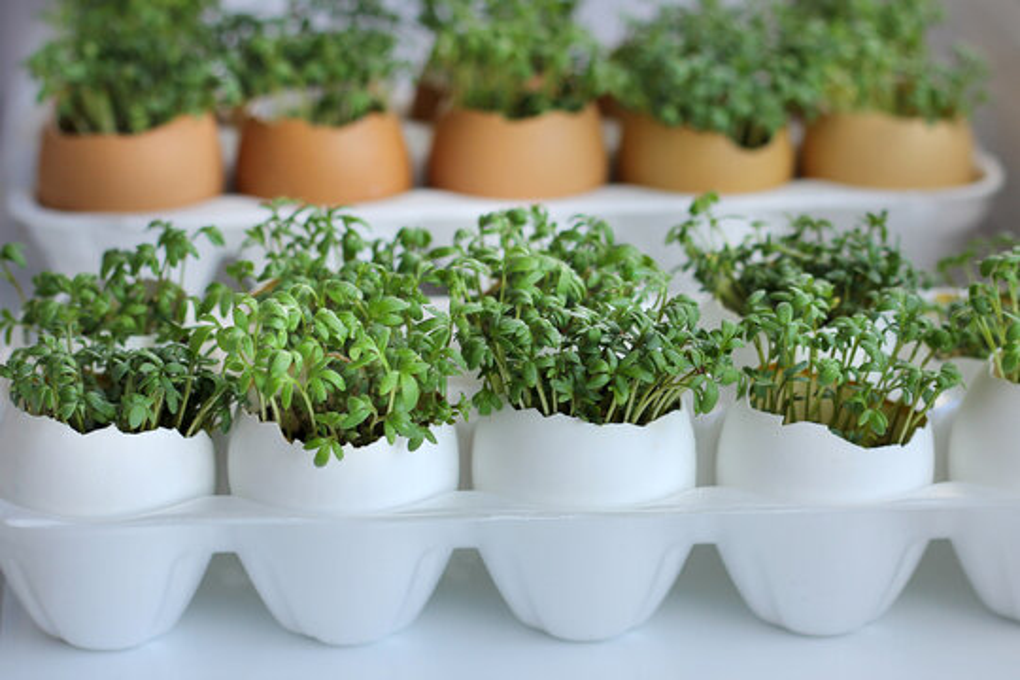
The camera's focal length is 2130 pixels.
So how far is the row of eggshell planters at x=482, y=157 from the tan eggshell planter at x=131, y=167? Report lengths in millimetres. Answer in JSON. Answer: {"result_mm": 88}
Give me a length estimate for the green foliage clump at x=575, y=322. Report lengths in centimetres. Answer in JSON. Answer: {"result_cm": 5.7}
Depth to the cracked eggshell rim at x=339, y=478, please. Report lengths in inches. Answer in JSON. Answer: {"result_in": 14.8}
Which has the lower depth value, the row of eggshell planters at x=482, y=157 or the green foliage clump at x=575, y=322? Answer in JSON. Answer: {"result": "green foliage clump"}
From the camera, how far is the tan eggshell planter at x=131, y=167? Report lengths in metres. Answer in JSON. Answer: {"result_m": 0.528}
